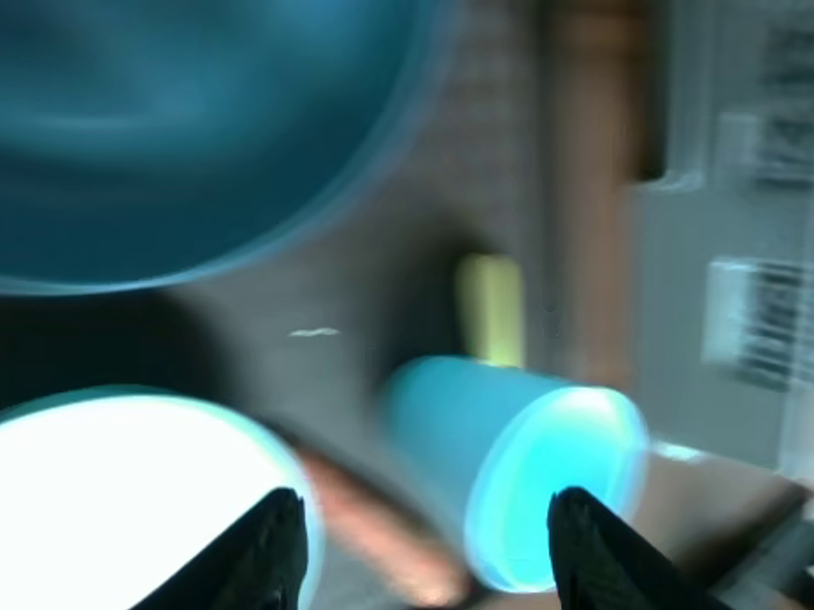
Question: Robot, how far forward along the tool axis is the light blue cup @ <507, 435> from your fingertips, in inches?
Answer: about 3.0 in

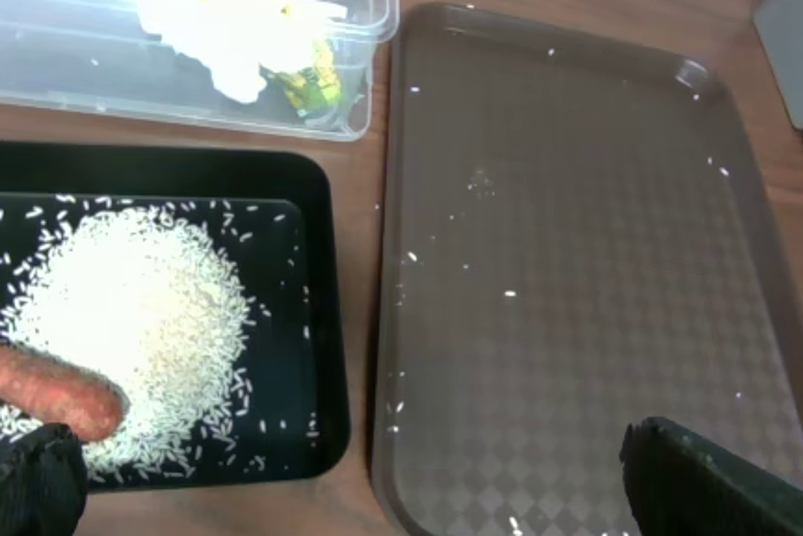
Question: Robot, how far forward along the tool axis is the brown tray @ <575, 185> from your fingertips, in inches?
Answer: about 13.7 in

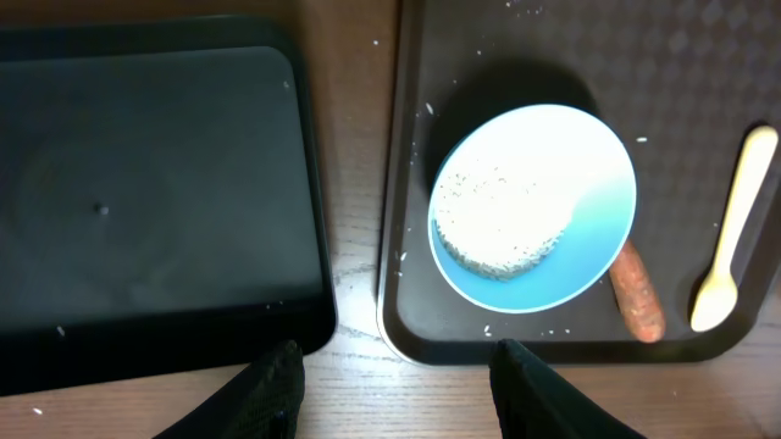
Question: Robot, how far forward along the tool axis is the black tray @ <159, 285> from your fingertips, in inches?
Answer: about 5.4 in

